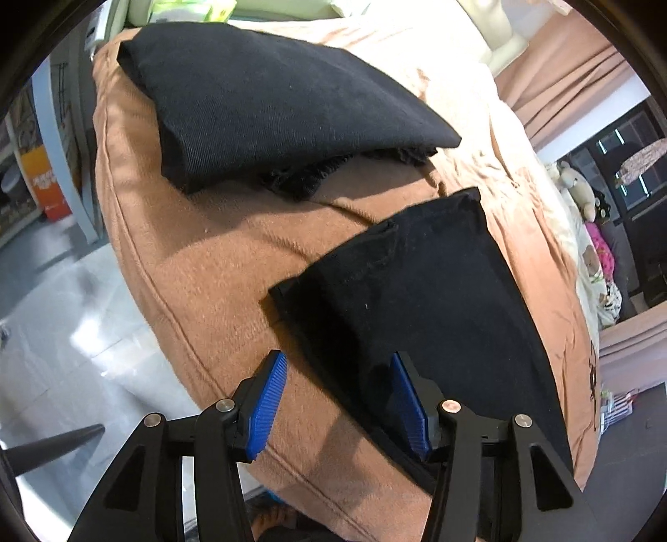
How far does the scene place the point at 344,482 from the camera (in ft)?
0.314

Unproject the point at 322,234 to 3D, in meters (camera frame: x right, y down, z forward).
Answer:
(-0.008, -0.032, 0.148)

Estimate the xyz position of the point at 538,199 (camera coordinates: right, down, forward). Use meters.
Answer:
(0.689, -0.299, 0.623)

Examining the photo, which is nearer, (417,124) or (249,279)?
(249,279)

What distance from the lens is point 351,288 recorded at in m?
0.124

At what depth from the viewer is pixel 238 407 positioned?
72 mm

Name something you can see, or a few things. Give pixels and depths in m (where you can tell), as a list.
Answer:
- tan blanket (217, 267): 0.105 m
- white tiled floor (63, 325)

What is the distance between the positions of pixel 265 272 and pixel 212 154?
0.199ft

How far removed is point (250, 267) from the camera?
11.5 centimetres

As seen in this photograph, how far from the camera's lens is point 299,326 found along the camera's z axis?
0.373 feet

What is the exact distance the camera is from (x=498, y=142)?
49.7cm

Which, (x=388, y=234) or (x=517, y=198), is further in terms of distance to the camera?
(x=517, y=198)

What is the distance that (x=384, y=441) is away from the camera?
11.0 cm

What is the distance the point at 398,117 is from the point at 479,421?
7.81 inches

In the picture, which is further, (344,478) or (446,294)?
(446,294)

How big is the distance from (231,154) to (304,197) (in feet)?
0.210

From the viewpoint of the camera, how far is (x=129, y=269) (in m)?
0.089

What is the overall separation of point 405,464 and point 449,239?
0.172 meters
